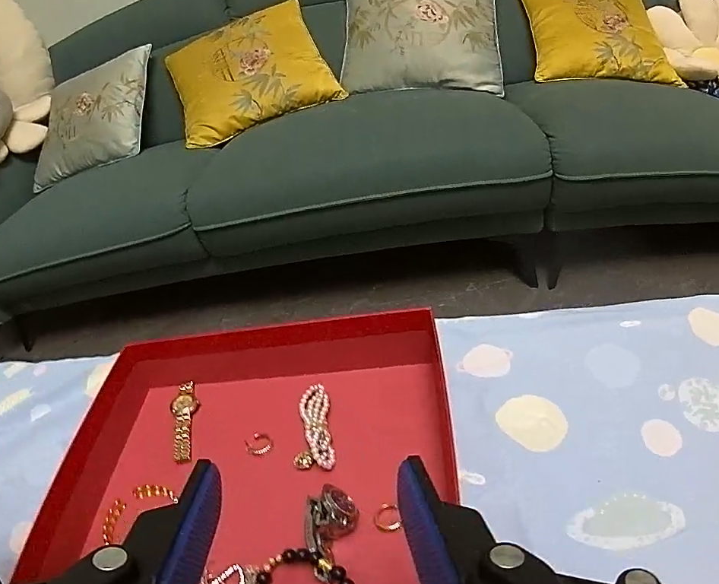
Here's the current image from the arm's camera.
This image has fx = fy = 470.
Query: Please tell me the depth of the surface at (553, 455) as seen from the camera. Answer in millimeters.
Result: About 253 millimeters
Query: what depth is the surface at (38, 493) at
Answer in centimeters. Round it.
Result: About 28 centimeters
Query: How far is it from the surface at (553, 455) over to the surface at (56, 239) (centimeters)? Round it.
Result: About 106 centimeters
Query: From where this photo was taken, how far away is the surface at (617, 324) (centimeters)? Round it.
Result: About 33 centimeters
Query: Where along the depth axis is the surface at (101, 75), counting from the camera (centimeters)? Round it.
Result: About 115 centimeters
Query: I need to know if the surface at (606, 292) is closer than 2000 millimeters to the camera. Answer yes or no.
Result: Yes
